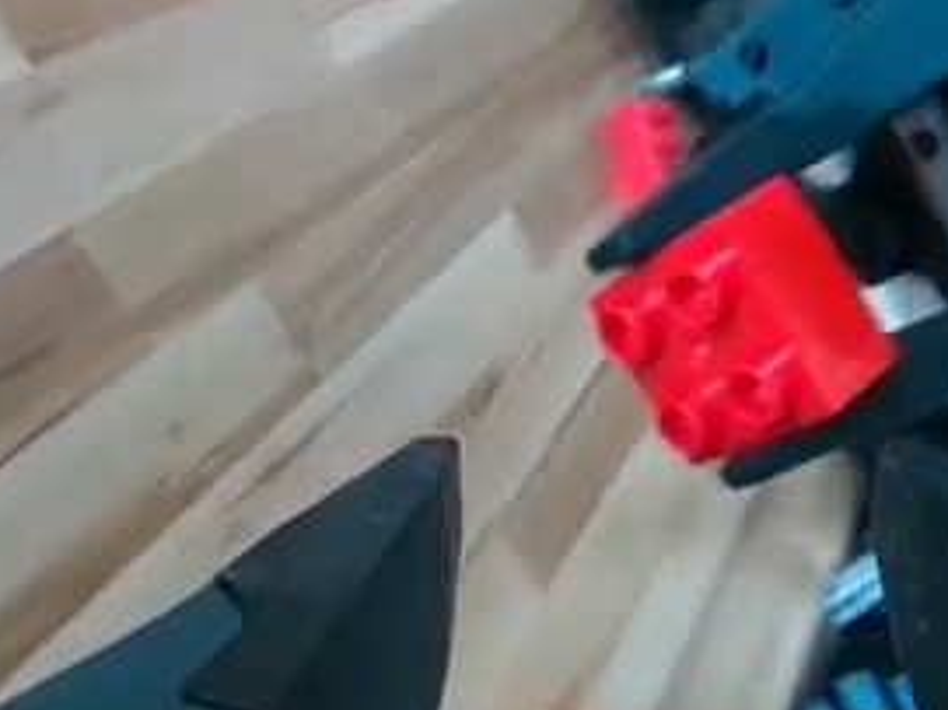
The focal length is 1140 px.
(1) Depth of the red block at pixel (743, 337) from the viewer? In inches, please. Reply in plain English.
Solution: From where the picture was taken, the red block at pixel (743, 337) is about 7 in away.
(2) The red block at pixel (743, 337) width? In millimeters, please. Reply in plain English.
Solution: Side to side, the width of the red block at pixel (743, 337) is about 37 mm.
